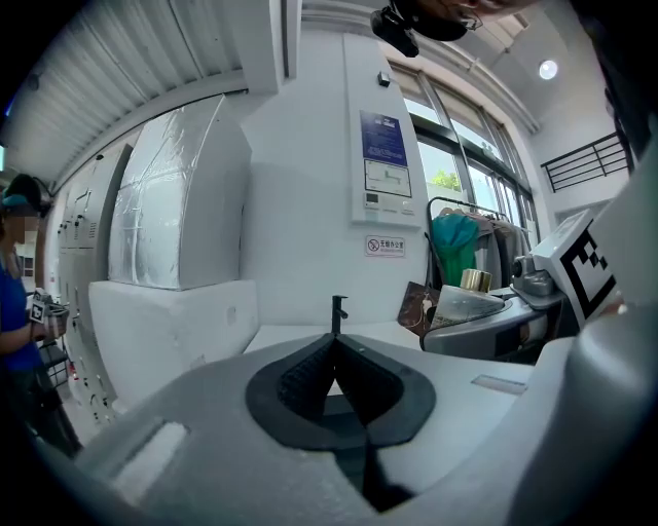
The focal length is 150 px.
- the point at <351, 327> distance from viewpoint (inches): 28.7
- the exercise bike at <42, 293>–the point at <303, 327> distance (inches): not in the image
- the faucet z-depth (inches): 25.7
